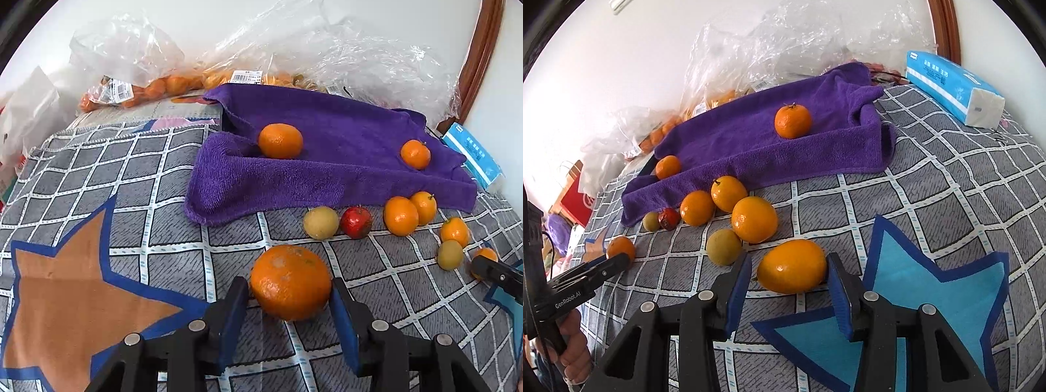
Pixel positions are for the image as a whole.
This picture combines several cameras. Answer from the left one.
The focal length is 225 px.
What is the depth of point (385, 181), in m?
0.176
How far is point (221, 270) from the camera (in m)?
0.126
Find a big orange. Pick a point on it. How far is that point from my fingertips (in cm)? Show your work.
Where the fingertips would meet: pixel (287, 284), depth ≈ 13.1 cm
Big orange: pixel (290, 282), depth ≈ 9.8 cm
Forward = object depth − fingertip depth = 9.8 − 13.1 = -3.3 cm
Right of the fingertips ≈ 0.2 cm
Down from the fingertips ≈ -1.0 cm
Straight-line distance = √(forward² + right² + down²) = √((-3.3)² + 0.2² + (-1.0)²) = 3.5 cm
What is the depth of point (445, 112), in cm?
42.8
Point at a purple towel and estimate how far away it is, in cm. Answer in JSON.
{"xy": [328, 176], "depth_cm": 16.0}
